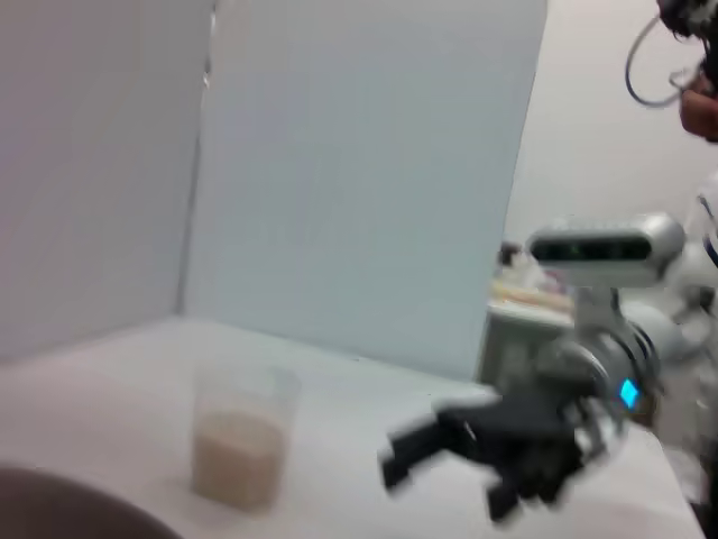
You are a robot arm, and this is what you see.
What depth would a depth sensor at the camera report for the spot at pixel [29, 210]?
Answer: approximately 62.1 cm
how far away is the spot at pixel [548, 153] from the camera in this shot
Answer: approximately 226.6 cm
What is the distance between the camera and the spot at pixel [175, 218]?
Answer: approximately 86.6 cm
80 cm — is the spot at pixel [186, 486] closer than that to the camera? Reply YES or NO.
Answer: YES
How far does the camera sit from the spot at pixel [519, 67]?
Answer: approximately 77.0 cm
Find the distance between the spot at pixel [436, 286] and the camera.
Answer: approximately 81.8 cm
How much distance lies between the spot at pixel [242, 128] and the spot at pixel [29, 210], point to point?
Answer: approximately 31.2 cm
